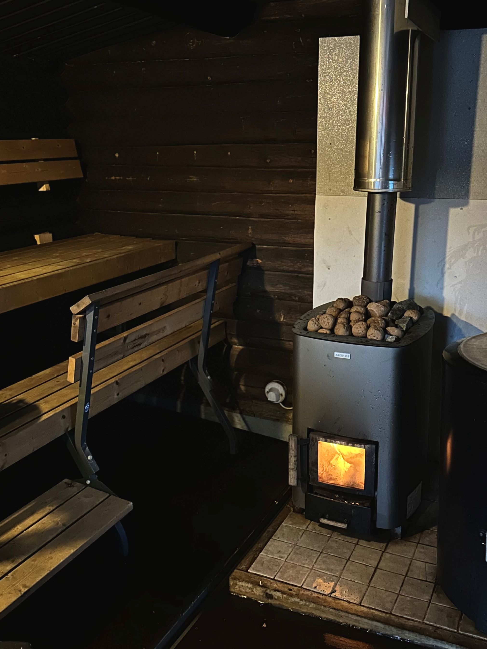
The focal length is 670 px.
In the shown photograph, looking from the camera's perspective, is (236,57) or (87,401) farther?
(236,57)

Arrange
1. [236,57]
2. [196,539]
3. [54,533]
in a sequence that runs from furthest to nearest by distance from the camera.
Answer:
[236,57]
[196,539]
[54,533]

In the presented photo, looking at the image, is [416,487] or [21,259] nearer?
[416,487]

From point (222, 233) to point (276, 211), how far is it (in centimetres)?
38

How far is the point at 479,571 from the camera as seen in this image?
223 cm

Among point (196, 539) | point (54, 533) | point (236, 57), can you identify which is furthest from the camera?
point (236, 57)

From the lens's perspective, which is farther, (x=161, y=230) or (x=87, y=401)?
(x=161, y=230)

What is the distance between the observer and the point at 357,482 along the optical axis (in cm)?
273

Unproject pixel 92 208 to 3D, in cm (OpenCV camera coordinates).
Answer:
(-97, -75, 432)

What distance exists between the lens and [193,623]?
2.45 metres

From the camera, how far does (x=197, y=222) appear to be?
12.8 ft

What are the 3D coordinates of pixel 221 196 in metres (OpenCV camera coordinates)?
(-0.13, -0.73, 3.78)

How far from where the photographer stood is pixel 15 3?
119 inches

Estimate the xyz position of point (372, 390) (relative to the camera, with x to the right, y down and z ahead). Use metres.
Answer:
(0.51, 0.26, 2.62)

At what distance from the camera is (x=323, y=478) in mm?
2807

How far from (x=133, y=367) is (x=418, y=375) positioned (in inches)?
51.0

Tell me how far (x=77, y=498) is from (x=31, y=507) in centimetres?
18

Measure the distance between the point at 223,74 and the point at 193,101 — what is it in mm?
237

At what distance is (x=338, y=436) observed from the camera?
2720 mm

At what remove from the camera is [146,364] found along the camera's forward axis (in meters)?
3.19

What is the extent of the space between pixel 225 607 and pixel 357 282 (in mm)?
1655

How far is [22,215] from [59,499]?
6.59 feet

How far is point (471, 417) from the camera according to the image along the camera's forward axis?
2128 millimetres
